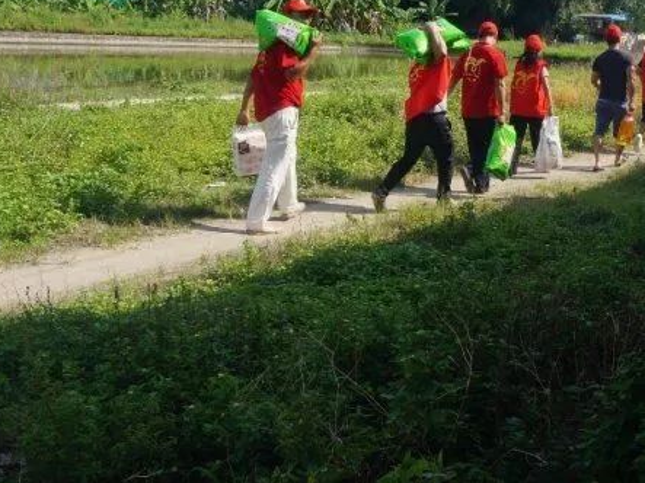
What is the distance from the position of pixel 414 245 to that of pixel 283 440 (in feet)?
14.2

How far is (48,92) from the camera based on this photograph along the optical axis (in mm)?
16984

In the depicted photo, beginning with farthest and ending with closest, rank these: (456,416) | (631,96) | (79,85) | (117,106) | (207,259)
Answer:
1. (79,85)
2. (117,106)
3. (631,96)
4. (207,259)
5. (456,416)

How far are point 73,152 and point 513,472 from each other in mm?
8746

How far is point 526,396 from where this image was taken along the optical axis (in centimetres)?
423

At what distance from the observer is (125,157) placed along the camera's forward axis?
11.2 metres

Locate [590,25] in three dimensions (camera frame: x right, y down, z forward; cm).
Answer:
(1341, -1080, 5251)

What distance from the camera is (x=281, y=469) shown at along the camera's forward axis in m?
3.63

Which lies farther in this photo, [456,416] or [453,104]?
[453,104]

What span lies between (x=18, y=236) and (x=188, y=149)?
3.68 metres

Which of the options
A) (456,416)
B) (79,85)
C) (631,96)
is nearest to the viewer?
(456,416)

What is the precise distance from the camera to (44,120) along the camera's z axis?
13.4 m

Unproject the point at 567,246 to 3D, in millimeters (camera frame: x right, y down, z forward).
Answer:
(1742, 37, 7588)

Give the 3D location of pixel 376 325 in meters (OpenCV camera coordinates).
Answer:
(0.27, 0.41, 5.30)

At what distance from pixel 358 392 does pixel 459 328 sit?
2.46 feet

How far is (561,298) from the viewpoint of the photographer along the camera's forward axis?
5.38 meters

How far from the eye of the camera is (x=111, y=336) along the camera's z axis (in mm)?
5486

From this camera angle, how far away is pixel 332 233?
8.79m

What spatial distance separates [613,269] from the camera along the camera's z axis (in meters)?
6.49

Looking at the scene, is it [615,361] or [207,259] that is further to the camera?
[207,259]

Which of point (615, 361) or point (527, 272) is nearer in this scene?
point (615, 361)

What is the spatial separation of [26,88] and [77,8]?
3040 cm

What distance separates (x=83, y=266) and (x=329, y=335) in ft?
11.1
